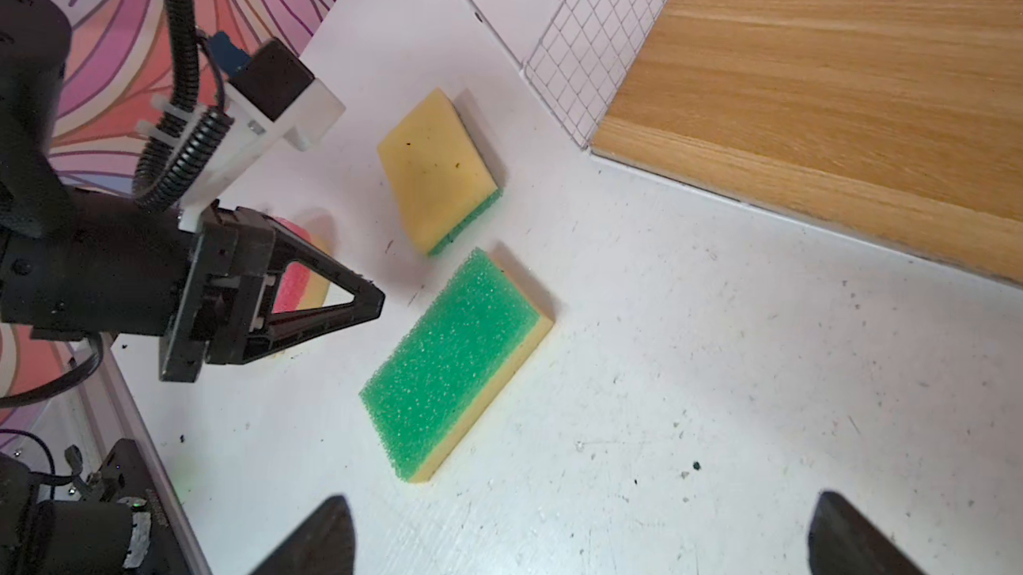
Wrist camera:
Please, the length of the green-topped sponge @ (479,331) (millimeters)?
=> 116
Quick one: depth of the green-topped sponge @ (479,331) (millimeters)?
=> 314
